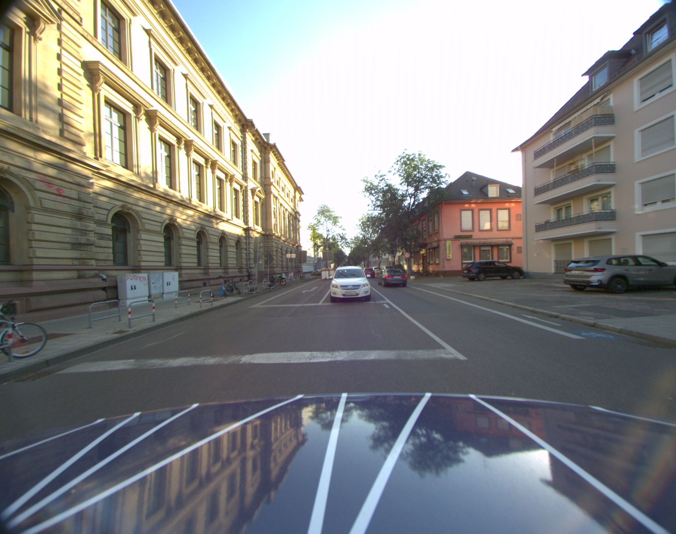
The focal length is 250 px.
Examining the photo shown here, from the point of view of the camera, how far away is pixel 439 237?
27222mm

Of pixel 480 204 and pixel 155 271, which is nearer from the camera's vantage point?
pixel 155 271

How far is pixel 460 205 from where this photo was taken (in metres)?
26.8

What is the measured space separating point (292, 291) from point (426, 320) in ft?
40.8

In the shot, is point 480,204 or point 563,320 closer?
point 563,320

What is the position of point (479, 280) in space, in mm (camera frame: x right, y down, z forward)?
(11582, 1089, 19768)

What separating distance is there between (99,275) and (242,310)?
5.79 meters

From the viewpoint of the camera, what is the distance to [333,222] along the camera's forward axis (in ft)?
163

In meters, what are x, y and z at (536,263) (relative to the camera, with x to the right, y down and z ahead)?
(15.91, -0.26, 19.32)

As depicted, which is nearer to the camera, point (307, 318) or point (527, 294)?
point (307, 318)

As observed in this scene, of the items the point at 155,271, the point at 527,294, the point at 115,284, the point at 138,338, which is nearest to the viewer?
the point at 138,338

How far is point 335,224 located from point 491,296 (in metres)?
38.1

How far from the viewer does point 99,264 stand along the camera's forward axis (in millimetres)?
10414

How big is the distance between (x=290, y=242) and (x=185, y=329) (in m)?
32.0

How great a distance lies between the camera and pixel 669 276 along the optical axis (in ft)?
32.1

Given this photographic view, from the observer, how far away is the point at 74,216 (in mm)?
9211

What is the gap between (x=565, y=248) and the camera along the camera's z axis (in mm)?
16790

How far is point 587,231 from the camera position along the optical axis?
13.9 m

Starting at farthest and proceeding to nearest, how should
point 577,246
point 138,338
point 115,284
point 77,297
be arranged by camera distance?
point 577,246 → point 115,284 → point 77,297 → point 138,338

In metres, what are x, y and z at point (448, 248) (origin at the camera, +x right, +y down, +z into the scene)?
(12.15, -2.03, 26.63)

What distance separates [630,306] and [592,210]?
10600 mm

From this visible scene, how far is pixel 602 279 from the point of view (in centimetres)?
991

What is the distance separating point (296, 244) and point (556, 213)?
114ft
